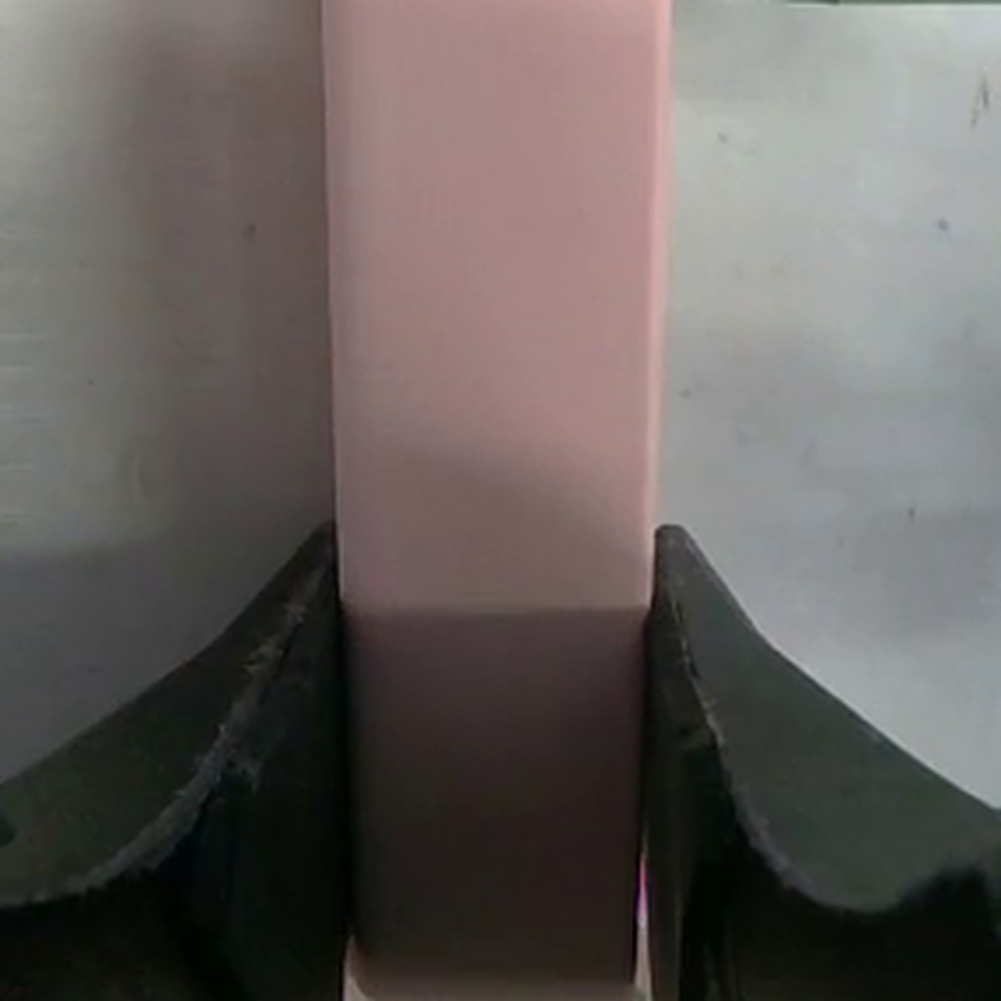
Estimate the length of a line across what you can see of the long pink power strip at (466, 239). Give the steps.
Physical size ≈ 2.7 cm
Endpoints: (334, 239), (663, 239)
Size in pixels = 663 − 334 = 329 px
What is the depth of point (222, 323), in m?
0.136
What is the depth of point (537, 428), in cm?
11.4
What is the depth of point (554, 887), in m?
0.122
